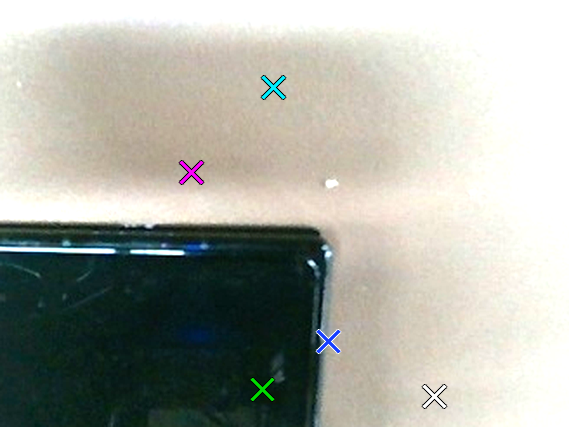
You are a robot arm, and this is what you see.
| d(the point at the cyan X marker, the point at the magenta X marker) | 22 mm |
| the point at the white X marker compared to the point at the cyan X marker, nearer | the point at the cyan X marker |
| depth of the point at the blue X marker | 139 mm |
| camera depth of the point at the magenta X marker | 127 mm |
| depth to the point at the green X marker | 128 mm |
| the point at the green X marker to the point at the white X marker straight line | 40 mm |
